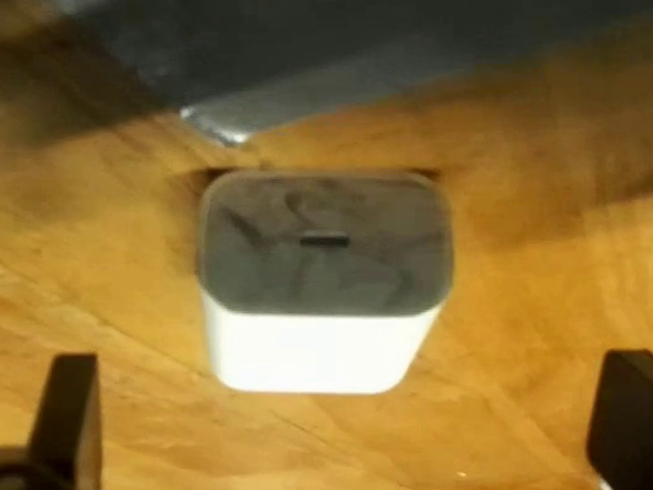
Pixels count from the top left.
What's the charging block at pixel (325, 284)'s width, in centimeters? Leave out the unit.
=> 4.1
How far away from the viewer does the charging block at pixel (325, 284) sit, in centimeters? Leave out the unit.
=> 14.5
